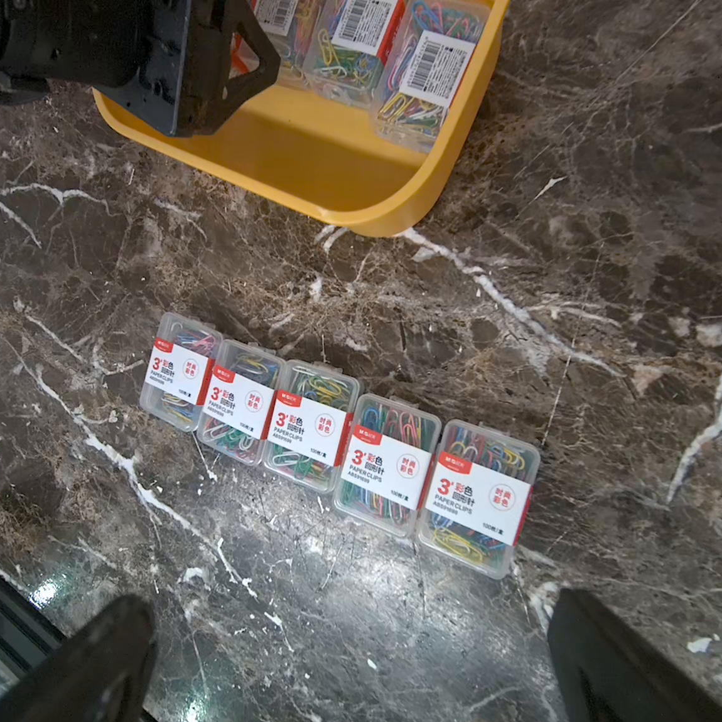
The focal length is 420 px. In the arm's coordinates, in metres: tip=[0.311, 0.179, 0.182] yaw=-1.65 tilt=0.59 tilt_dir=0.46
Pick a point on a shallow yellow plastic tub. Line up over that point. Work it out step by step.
Shallow yellow plastic tub: at (297, 147)
Where the gripper would land: (441, 483)
Offset right in the image ~ -0.100 m
Offset up in the image ~ 0.202 m
Image right, in the arm's axes = (cos(yaw), sin(yaw)) = (cos(-1.65), sin(-1.65)) = (-0.079, -0.997)
Image up, in the arm's axes = (-sin(yaw), cos(yaw)) = (0.997, -0.079)
Move = offset right * image right + offset up * image up = -0.100 * (-0.079, -0.997) + 0.202 * (0.997, -0.079) = (0.209, 0.084) m
New position = tip + move = (0.311, 0.179) + (0.209, 0.084) = (0.520, 0.263) m
Length of the move = sqrt(0.209**2 + 0.084**2) = 0.225 m
Lined up already (within 0.02 m)? 0.225 >= 0.02, so no
